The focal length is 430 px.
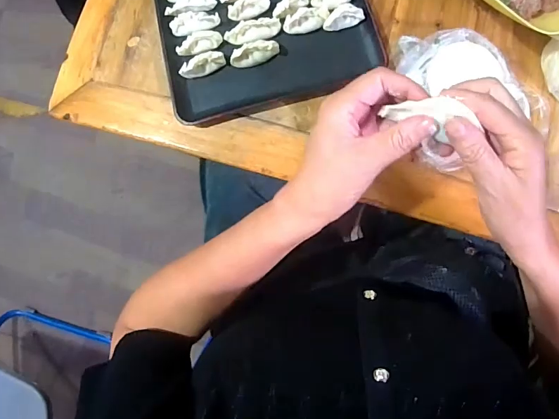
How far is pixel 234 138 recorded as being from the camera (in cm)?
44.9

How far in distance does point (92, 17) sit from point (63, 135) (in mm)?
783

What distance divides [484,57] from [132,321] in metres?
0.442

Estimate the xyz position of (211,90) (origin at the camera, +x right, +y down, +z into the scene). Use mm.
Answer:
(-73, -127, 446)

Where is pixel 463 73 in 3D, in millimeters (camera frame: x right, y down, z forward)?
(189, -140, 403)

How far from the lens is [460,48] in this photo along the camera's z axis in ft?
1.310

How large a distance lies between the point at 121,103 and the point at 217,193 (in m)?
0.166

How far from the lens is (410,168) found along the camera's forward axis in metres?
0.436

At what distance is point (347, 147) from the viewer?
285 mm

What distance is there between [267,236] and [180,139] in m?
0.190

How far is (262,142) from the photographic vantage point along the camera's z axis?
1.457 feet

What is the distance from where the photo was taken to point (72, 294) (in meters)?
1.125

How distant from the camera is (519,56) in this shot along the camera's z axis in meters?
0.422

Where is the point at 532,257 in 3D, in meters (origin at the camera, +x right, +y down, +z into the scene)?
(0.184, 0.035, 0.276)

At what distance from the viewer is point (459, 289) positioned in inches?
15.53

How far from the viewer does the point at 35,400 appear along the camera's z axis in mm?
718
